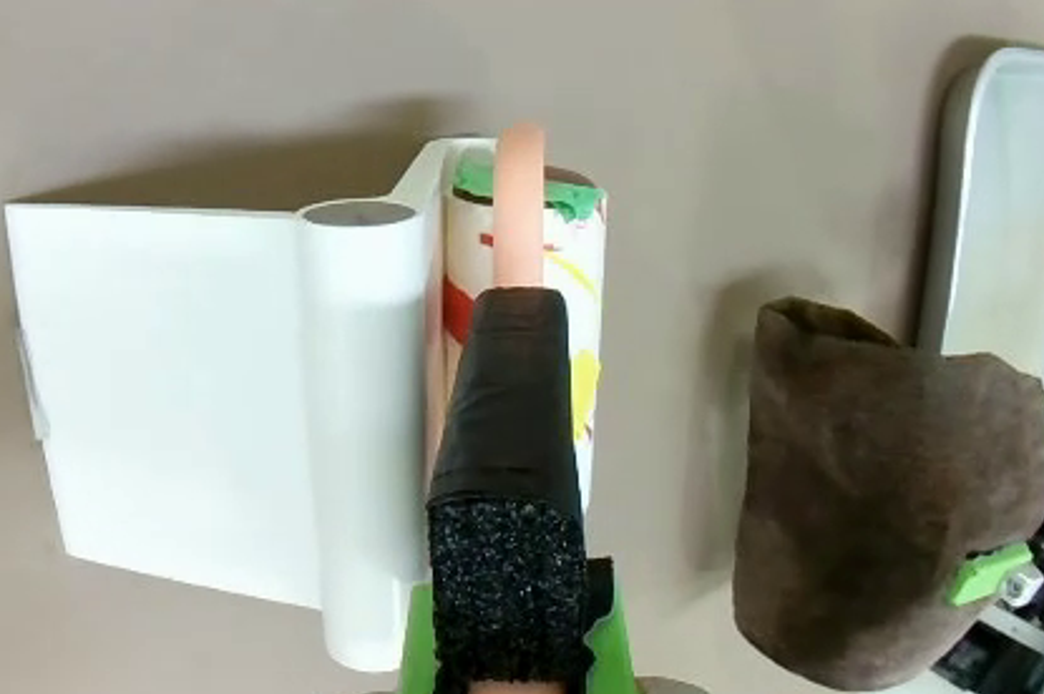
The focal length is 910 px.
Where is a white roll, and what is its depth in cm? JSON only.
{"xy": [363, 247], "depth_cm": 17.0}
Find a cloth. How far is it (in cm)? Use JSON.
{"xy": [899, 461], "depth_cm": 31.4}
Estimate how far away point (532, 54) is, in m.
0.280
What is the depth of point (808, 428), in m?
0.339
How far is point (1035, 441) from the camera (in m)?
0.305
